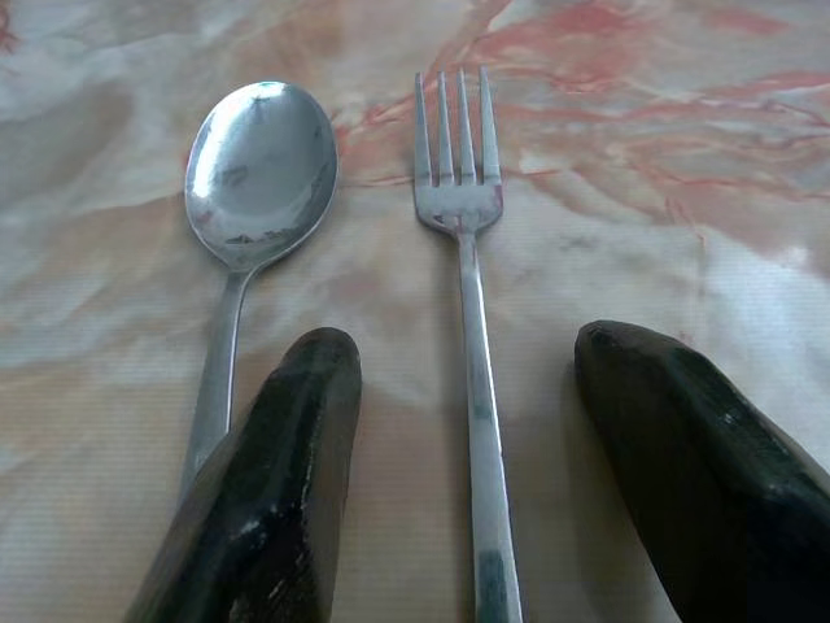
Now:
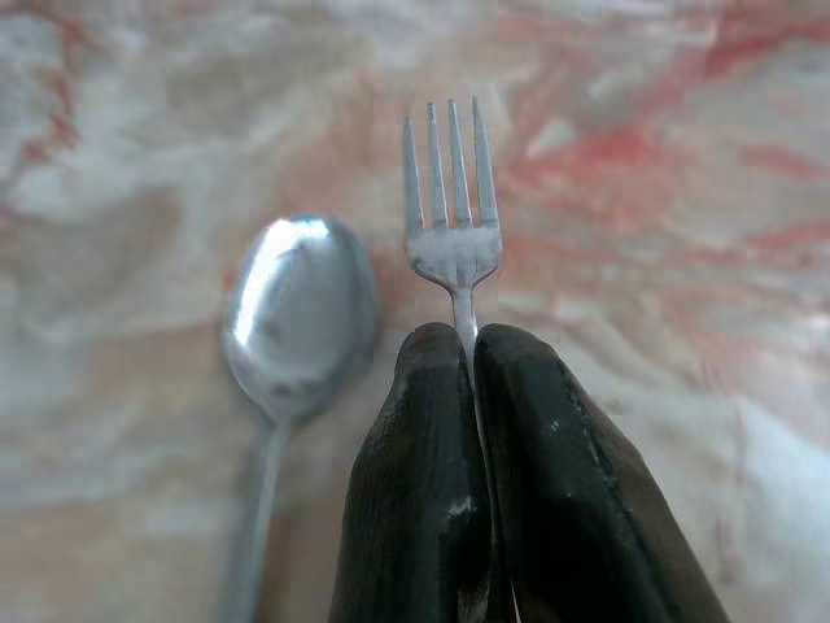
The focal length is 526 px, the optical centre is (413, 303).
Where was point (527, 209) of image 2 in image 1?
[490, 78]
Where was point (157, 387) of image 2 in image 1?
[119, 257]
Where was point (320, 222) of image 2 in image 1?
[277, 83]
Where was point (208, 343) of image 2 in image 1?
[168, 216]
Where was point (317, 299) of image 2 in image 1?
[275, 154]
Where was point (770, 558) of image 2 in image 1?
[730, 356]
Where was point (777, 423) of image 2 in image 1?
[738, 245]
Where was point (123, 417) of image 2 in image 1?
[85, 285]
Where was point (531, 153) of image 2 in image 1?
[492, 28]
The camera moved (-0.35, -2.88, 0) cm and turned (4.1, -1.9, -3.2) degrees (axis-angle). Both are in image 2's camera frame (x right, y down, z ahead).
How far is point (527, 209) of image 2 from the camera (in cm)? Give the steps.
Same point in image 1: (490, 78)
Lens distortion: small
Corrected for the turn = (490, 78) rotated by (-4.1, 1.9, 3.2) degrees = (517, 125)
Disparity in y = 125 - 209 = -84 px
Pixels from centre = 125 - 303 = -178 px
Depth = (focal length * move down - pixels from centre * move ahead) / disparity = (526 * (-2.88) - (-178) * 0) / (-84) = (-1514.88 - 0) / (-84) = -1514.88 / (-84) = 18.0 cm
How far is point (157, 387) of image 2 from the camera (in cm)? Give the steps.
Same point in image 1: (119, 257)
Lens distortion: small
Corrected for the turn = (119, 257) rotated by (-4.1, 1.9, 3.2) degrees = (145, 280)
Disparity in y = 280 - 387 = -107 px
Pixels from centre = 280 - 303 = -23 px
Depth = (focal length * move down - pixels from centre * move ahead) / disparity = (526 * (-2.88) - (-23) * 0) / (-107) = (-1514.88 - 0) / (-107) = -1514.88 / (-107) = 14.2 cm
